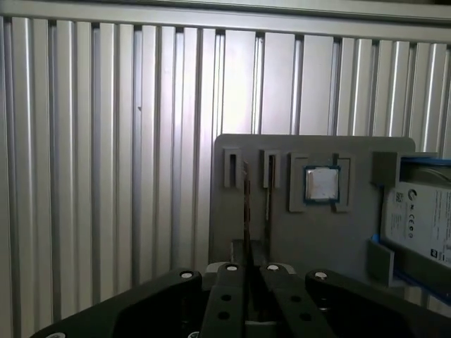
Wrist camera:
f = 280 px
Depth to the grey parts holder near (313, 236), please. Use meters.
Approximately 0.282 m.
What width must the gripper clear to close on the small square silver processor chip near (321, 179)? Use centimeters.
Just about 3.3 cm.
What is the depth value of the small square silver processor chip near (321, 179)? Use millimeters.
The camera is 266 mm from the small square silver processor chip near (321, 179).
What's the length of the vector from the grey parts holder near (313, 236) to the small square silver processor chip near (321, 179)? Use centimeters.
Estimated: 6.1 cm.
